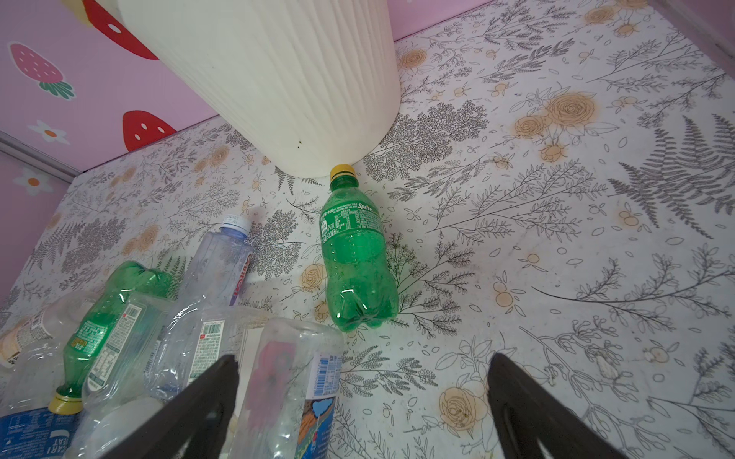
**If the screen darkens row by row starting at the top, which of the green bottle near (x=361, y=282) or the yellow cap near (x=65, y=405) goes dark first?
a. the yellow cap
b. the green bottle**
b.

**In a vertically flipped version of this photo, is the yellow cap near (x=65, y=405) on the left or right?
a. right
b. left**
b.

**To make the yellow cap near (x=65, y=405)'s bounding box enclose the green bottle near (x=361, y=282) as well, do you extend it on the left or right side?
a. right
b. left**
a.

